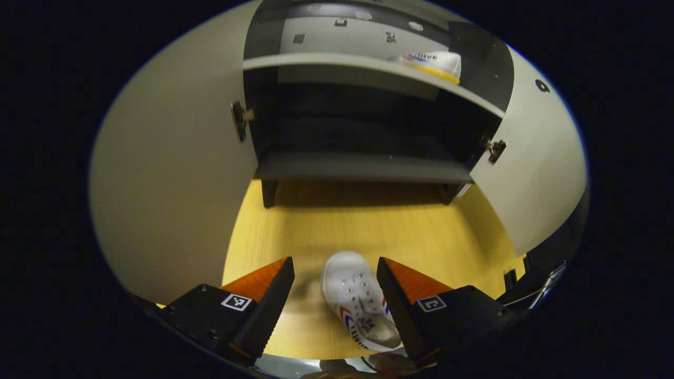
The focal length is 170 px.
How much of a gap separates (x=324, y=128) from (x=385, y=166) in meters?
0.18

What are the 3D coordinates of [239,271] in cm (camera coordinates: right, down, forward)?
(-17.2, 15.8, 23.1)

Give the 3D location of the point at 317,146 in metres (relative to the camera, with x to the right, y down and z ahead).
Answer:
(-0.037, -0.100, 0.308)

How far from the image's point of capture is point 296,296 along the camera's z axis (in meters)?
0.22

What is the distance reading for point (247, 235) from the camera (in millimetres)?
282

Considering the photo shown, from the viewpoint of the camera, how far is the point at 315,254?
0.900 ft

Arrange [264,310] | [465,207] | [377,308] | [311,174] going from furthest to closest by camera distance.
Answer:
[465,207] → [311,174] → [377,308] → [264,310]

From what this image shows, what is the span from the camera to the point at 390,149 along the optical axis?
320 millimetres

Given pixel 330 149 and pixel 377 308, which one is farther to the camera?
pixel 330 149

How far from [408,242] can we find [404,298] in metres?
0.25

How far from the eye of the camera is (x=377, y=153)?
30.7cm

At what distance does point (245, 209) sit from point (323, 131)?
0.26 meters

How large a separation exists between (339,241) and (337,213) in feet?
0.22

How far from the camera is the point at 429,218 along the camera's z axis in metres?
0.34

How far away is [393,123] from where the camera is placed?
41.1 cm

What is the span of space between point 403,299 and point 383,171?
229 mm

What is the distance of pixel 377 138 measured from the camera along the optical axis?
347mm

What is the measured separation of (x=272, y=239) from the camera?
11.26 inches

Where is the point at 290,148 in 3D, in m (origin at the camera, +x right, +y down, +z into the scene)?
(-0.088, -0.096, 0.300)

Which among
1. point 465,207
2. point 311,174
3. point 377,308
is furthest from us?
point 465,207

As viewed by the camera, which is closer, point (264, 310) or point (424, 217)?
point (264, 310)

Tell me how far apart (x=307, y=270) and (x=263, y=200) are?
181 millimetres

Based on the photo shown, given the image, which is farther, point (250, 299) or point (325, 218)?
point (325, 218)
